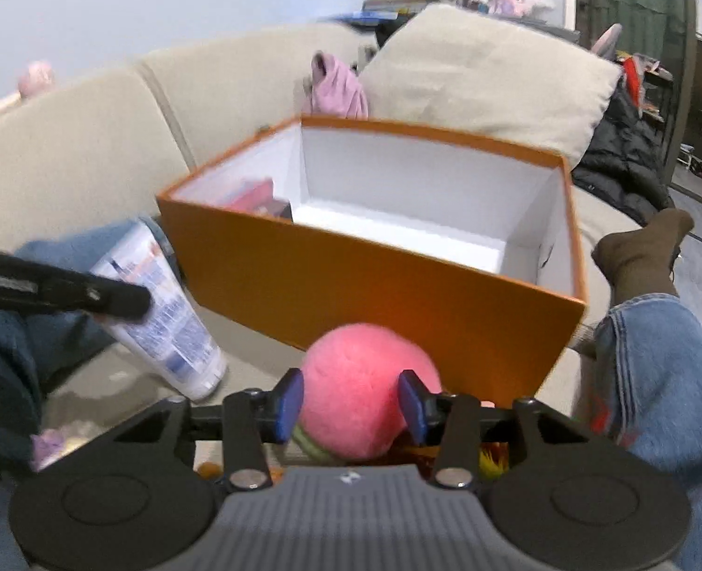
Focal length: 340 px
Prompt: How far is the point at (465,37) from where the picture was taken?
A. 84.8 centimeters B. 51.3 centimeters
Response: B

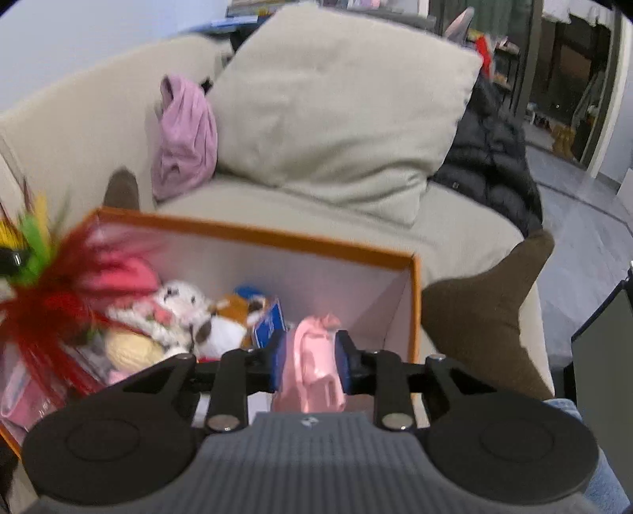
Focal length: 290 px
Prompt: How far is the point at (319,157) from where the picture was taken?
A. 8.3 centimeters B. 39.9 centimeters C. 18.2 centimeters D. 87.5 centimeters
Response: B

